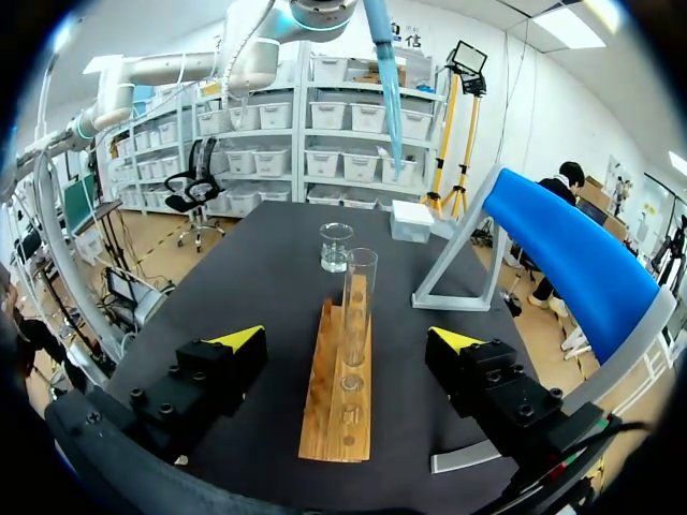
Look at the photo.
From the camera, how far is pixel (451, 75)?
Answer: I'd say 119.8 cm.
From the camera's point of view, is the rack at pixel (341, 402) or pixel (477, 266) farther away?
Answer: Pixel (477, 266) lies farther out.
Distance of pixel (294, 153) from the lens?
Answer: Looks like 176.9 cm.
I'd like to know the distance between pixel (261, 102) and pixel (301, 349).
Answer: I'd say 244.7 cm.
